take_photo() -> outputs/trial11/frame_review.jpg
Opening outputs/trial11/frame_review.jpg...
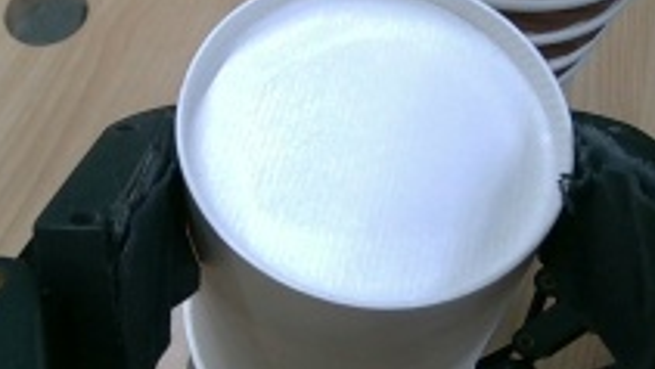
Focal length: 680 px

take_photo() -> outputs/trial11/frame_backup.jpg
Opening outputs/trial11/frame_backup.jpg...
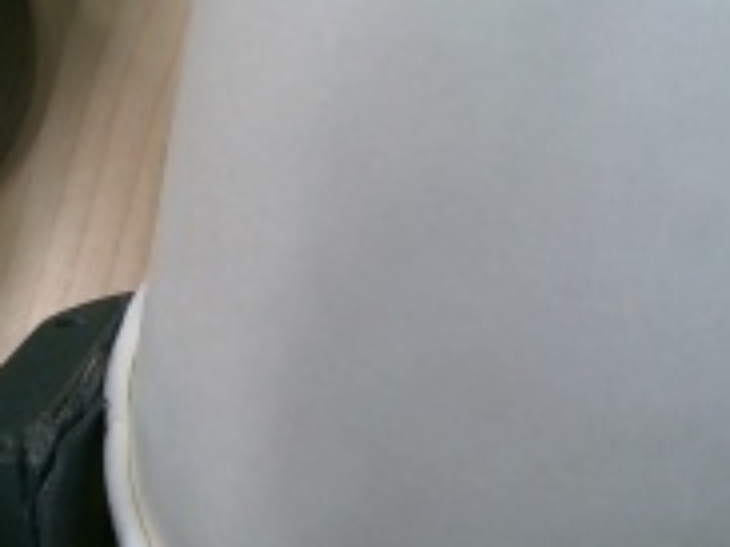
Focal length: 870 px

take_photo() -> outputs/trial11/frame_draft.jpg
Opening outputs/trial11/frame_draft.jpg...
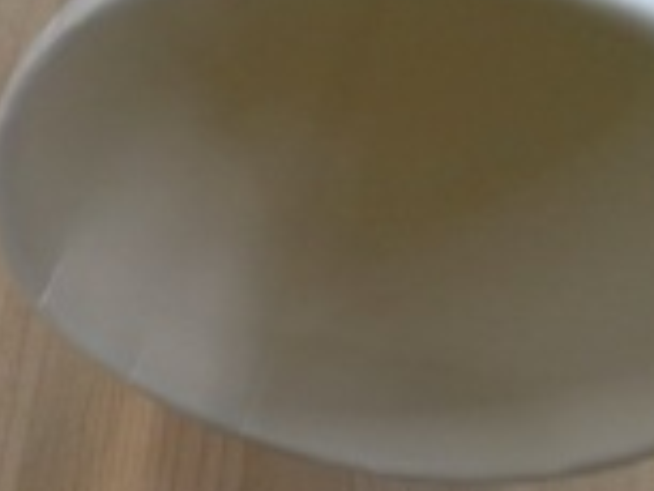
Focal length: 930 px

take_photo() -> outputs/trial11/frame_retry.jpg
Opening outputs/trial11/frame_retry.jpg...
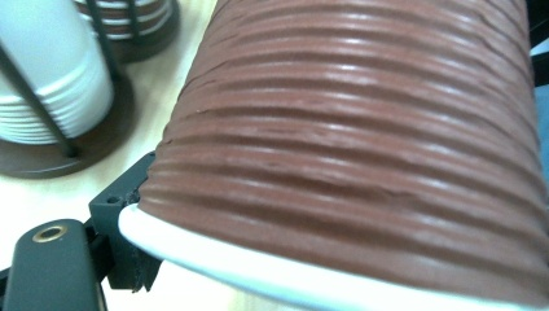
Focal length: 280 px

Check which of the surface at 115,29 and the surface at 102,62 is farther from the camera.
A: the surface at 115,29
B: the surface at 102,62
A
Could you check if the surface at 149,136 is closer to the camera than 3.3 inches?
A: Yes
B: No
B
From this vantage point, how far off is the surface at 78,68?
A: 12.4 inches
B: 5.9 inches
B
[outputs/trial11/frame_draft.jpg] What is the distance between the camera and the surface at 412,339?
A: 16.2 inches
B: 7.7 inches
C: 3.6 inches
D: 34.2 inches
C
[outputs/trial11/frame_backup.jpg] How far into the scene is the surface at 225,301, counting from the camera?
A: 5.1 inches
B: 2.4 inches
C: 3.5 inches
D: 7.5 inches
B
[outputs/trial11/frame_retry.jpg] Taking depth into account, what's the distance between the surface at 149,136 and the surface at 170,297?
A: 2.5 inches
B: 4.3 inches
B
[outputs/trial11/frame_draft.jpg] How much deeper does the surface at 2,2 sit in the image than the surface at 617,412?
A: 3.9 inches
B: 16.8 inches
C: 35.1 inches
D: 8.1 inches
A
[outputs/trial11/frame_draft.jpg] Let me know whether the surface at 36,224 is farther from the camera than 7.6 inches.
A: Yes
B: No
B
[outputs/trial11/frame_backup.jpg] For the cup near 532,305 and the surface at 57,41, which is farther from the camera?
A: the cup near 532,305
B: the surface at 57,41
B
